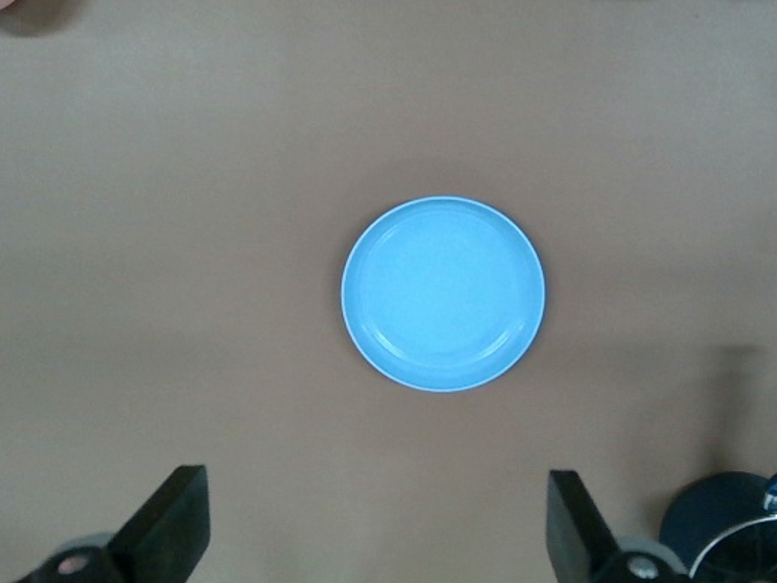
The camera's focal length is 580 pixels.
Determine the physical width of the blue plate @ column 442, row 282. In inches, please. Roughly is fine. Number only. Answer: 8
